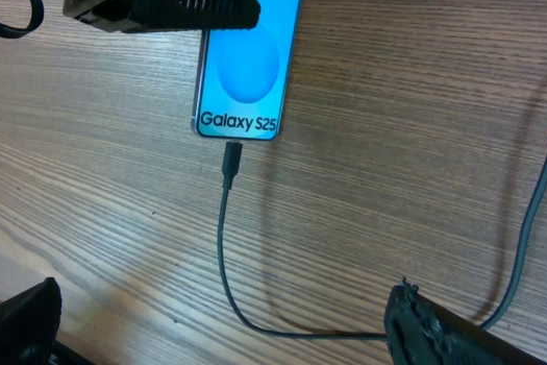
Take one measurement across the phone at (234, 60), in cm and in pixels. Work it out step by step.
Real size ≈ 6.6 cm
Edges: (200, 56), (289, 68)
Apparent size = sqrt((289 - 200)^2 + (68 - 56)^2) = 90 px
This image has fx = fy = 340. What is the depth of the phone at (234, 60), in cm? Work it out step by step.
Distance from the camera = focal length * real size / apparent size = 340 * 6.6 / 90 = 24.9 cm
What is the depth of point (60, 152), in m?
0.364
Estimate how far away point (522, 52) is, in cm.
19.0
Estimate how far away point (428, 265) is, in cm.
22.7
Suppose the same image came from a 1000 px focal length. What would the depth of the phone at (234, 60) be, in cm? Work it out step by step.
Distance from the camera = focal length * real size / apparent size = 1000 * 6.6 / 90 = 73.3 cm
